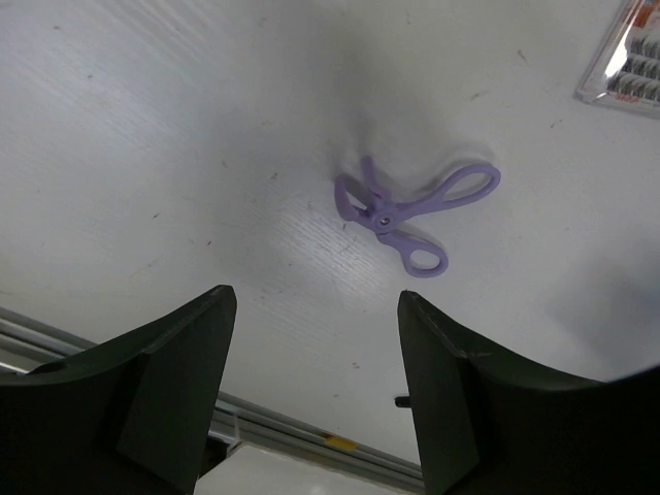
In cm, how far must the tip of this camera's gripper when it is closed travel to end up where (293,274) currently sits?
10.7

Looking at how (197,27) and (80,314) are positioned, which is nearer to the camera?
(197,27)

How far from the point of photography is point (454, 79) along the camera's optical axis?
19.6 cm

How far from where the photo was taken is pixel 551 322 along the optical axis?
0.319 metres

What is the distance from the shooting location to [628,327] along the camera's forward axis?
1.104ft

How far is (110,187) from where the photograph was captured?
205mm

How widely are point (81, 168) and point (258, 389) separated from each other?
205mm

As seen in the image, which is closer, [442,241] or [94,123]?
[94,123]

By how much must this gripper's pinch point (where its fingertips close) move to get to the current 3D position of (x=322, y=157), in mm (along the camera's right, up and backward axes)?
(2, 65, -61)

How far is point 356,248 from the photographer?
249 millimetres

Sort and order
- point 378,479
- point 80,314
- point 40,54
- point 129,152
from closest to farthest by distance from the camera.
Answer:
point 40,54
point 129,152
point 80,314
point 378,479

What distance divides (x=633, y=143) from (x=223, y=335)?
0.248m

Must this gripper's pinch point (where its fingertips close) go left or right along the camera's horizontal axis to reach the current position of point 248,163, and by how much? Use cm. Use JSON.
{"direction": "left", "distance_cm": 3.6}

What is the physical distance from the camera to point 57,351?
0.879ft

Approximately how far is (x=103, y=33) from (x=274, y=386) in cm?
25.6

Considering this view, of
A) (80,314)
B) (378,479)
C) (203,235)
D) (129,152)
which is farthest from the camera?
(378,479)

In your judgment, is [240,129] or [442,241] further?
[442,241]

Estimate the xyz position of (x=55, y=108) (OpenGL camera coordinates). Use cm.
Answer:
(-12.3, 6.4, -18.0)

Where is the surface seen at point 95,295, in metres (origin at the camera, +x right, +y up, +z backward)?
(-0.143, -0.027, -0.244)

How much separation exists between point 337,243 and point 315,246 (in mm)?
14

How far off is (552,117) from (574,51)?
0.032m

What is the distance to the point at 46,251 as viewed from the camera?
222mm

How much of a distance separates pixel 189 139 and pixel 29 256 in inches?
4.60

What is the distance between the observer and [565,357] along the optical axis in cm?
35.1

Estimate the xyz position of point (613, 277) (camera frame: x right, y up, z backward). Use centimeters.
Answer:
(21.0, -2.0, -29.7)

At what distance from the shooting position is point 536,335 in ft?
1.070

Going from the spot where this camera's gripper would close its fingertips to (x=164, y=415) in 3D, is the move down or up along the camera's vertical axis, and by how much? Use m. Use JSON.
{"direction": "down", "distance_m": 0.020}
